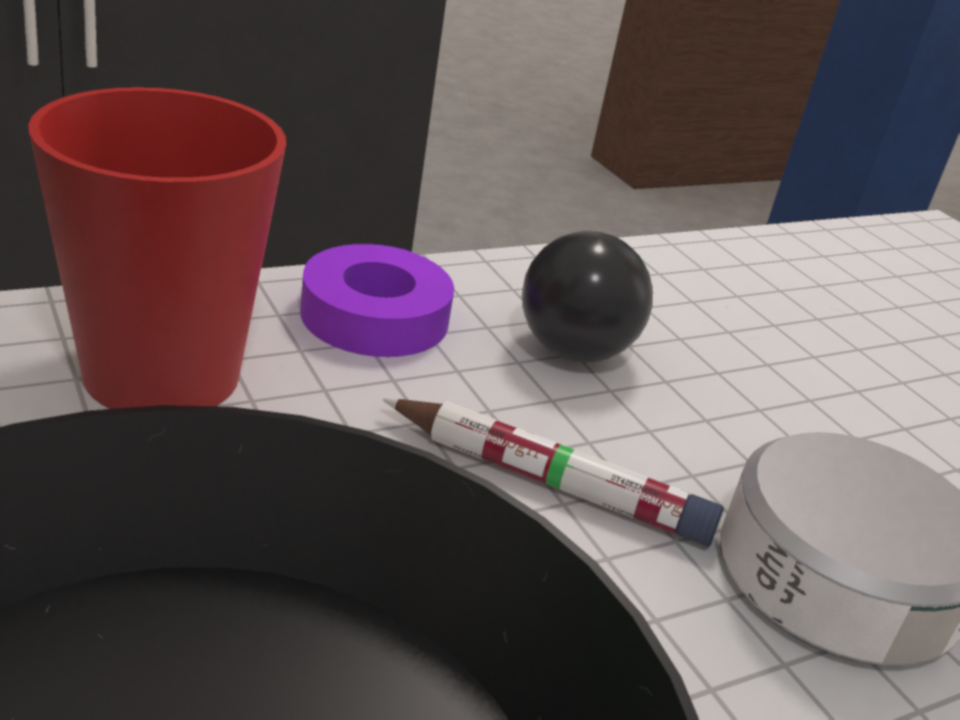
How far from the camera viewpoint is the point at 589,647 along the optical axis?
281 millimetres

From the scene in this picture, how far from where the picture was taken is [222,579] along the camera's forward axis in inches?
12.57

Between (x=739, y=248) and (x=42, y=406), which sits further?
(x=739, y=248)

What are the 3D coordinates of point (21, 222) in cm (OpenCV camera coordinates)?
(-55.1, -16.5, 127.2)

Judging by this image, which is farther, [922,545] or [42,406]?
[42,406]

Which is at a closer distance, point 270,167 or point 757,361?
point 270,167

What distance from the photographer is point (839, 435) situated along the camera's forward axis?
38.4cm

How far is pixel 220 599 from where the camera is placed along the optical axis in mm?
312

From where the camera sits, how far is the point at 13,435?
0.30 metres

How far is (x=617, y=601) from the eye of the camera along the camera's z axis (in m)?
0.28

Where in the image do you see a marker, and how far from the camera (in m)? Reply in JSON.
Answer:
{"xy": [566, 469], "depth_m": 0.378}

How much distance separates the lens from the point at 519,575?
0.988 feet

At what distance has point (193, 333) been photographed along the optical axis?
366 mm

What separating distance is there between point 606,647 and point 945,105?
1.96 m

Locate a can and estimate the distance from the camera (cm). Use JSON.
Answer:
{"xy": [848, 547], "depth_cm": 33.0}

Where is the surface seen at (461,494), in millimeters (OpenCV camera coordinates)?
(-5, 40, 313)

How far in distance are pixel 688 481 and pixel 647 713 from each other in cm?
15.5

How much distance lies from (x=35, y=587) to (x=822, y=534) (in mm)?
237

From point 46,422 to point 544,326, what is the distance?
20.8 cm
